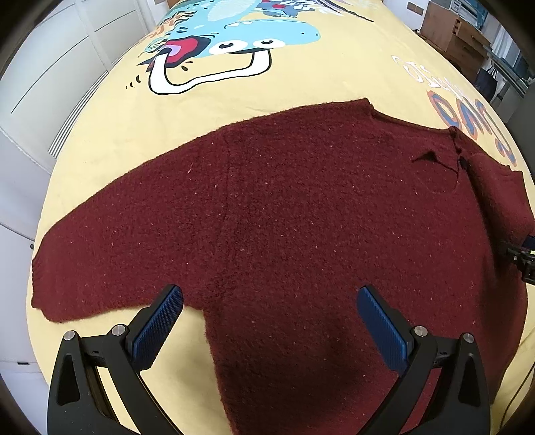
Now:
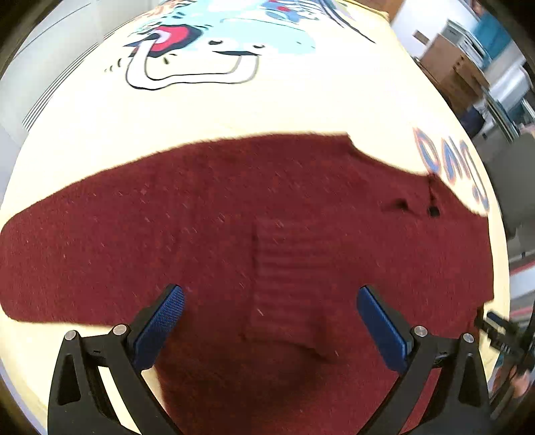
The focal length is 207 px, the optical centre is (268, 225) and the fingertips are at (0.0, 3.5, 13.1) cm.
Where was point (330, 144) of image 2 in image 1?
[352, 109]
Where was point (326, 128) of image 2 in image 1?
[347, 99]
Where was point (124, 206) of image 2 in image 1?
[170, 187]
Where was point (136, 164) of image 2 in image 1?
[179, 150]
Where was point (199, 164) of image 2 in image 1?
[238, 140]
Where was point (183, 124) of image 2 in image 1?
[216, 114]
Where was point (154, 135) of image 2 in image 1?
[192, 126]
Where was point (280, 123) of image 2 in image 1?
[305, 99]
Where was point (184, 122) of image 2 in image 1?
[217, 112]
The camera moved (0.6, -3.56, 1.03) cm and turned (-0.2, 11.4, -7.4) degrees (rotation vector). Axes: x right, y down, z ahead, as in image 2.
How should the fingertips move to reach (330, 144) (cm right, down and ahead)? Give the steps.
In image 1: (352, 109)
Lens distortion: too large to triangulate
Depth ≈ 19.2 cm
Right of the camera ≈ 6.2 cm
Down from the camera ≈ -8.3 cm
Offset = (right, down, depth) - fingertips = (6.2, -8.3, 19.2) - (0.0, 3.5, 13.1) = (6.2, -11.8, 6.1) cm
Is that point where the fingertips would close? no
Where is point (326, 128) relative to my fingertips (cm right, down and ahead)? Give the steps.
In image 1: (347, 99)
Lens distortion: too large to triangulate
Depth ≈ 22.8 cm
Right of the camera ≈ 7.1 cm
Down from the camera ≈ -12.0 cm
Offset = (right, down, depth) - fingertips = (7.1, -12.0, 22.8) - (0.0, 3.5, 13.1) = (7.1, -15.5, 9.7) cm
Is that point where the fingertips would close? no
